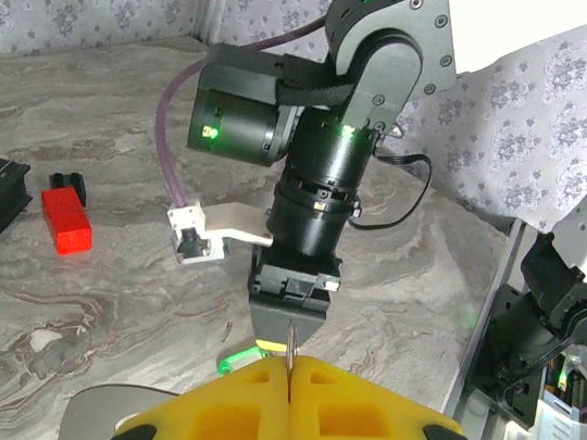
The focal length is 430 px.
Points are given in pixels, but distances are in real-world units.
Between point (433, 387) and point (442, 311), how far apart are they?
10.9cm

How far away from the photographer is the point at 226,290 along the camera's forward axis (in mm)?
419

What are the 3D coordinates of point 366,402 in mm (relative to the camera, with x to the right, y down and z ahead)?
(12, 30, 71)

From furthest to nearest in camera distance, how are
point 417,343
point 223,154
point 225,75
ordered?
1. point 417,343
2. point 223,154
3. point 225,75

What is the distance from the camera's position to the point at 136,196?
47.3 cm

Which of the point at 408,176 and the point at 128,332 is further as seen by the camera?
the point at 408,176

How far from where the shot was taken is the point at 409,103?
76.6 centimetres

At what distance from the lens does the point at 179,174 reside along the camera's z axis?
20.69 inches

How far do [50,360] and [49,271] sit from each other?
8.8 centimetres

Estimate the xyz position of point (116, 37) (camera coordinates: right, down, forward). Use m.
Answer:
(-0.320, -0.331, 0.759)

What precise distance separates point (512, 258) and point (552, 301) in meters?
0.250

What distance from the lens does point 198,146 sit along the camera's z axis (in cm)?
27.2

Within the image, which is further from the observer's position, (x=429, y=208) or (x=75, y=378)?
(x=429, y=208)

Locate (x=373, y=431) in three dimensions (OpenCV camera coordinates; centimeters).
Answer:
(1.3, 3.5, 7.0)

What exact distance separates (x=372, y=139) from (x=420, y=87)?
0.153 feet

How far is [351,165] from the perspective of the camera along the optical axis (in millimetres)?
285

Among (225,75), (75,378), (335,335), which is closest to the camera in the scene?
(225,75)

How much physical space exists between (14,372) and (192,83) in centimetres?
53.8

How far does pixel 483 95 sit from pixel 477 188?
0.161 meters

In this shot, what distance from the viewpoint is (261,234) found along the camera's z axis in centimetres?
31.1

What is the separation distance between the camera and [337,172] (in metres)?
0.284

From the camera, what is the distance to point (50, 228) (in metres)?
0.389

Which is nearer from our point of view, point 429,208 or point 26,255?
point 26,255
